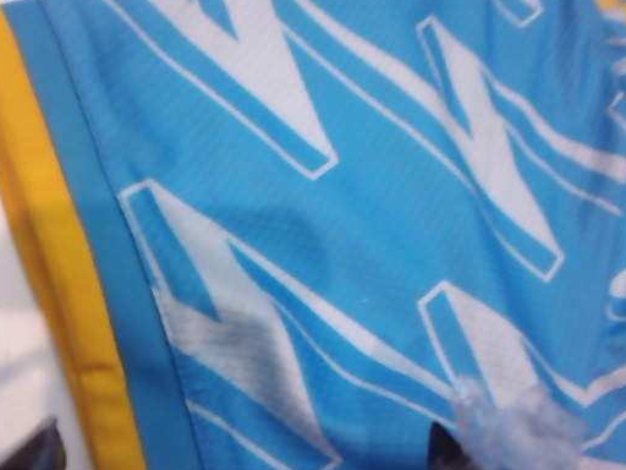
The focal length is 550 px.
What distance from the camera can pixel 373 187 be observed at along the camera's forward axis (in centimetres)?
17.7

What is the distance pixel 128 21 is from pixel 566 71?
166mm

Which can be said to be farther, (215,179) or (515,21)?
(515,21)

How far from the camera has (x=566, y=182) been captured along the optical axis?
0.206 m

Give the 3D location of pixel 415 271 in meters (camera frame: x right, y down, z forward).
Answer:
(0.032, 0.011, 0.173)

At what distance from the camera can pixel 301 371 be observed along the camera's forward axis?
0.505 ft

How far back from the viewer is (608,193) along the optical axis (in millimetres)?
211

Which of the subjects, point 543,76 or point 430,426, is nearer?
point 430,426

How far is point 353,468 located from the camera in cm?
15.2

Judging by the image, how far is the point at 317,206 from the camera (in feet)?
0.553

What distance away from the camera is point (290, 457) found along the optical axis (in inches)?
5.80

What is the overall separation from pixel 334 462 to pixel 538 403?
66mm

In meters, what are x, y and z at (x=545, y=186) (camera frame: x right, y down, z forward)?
(0.084, -0.017, 0.202)

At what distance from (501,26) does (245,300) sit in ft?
0.492

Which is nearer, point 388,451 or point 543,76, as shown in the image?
point 388,451

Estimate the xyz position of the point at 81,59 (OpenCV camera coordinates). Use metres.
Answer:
(-0.065, -0.049, 0.154)

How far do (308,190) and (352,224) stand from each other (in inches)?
0.68

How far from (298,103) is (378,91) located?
0.030m

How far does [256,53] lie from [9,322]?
0.105 meters

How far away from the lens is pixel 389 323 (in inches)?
6.52

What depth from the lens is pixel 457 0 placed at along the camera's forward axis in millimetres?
212
